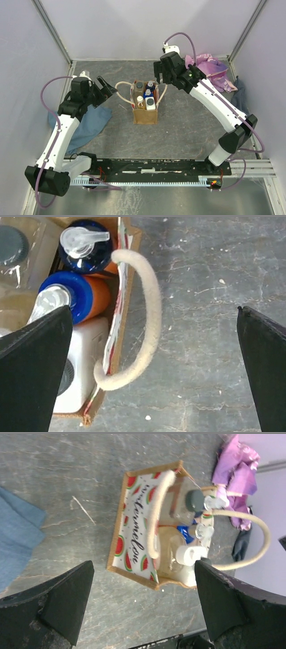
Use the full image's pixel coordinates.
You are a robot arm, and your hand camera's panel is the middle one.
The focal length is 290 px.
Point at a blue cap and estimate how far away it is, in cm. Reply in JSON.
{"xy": [72, 294], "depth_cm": 27.0}
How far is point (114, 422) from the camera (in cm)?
42.0
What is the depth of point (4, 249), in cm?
24.4
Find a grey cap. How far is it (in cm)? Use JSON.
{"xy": [4, 245], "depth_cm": 24.5}
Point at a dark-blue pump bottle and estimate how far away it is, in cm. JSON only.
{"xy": [84, 247], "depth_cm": 26.0}
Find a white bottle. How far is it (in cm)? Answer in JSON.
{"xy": [83, 365], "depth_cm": 26.4}
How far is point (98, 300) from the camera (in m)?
0.313
